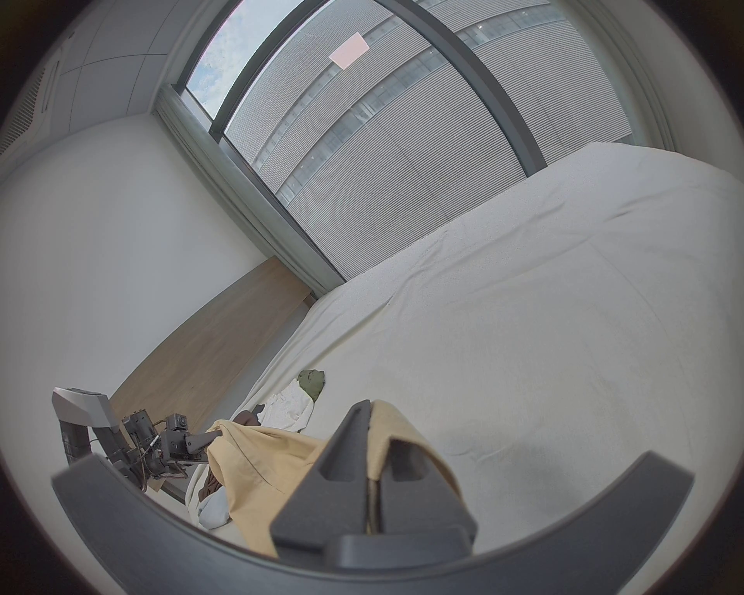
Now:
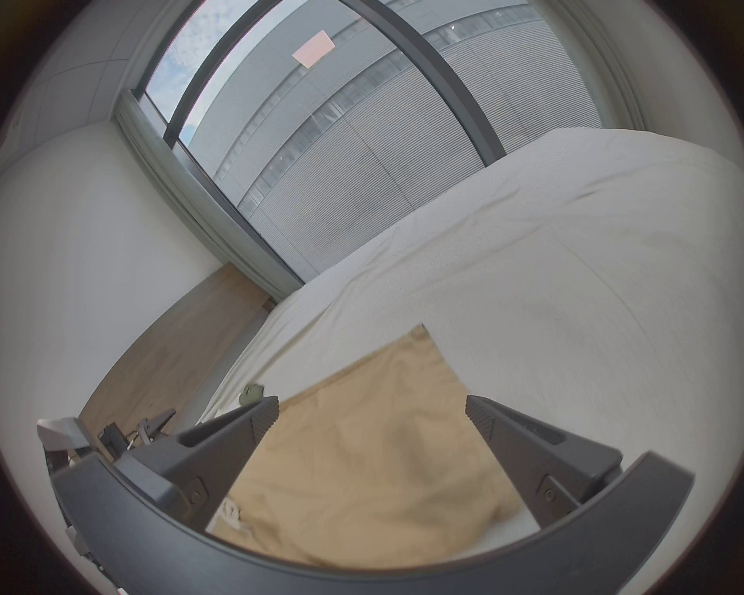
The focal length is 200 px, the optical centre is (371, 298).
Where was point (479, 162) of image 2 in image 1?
[519, 168]
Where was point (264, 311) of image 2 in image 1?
[304, 305]
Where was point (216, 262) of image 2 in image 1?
[260, 255]
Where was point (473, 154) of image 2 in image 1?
[511, 158]
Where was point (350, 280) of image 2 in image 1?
[405, 278]
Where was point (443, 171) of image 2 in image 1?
[486, 177]
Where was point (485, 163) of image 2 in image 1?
[524, 168]
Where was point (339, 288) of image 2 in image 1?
[393, 284]
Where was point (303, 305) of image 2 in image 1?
[353, 299]
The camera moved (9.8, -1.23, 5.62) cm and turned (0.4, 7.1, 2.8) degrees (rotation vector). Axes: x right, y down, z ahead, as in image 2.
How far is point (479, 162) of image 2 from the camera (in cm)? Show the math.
Same point in image 1: (519, 168)
Lens distortion: too large to triangulate
Depth by eye ≈ 83.5 cm
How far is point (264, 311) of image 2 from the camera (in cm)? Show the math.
Same point in image 1: (304, 305)
Lens distortion: too large to triangulate
Depth by eye ≈ 135.8 cm
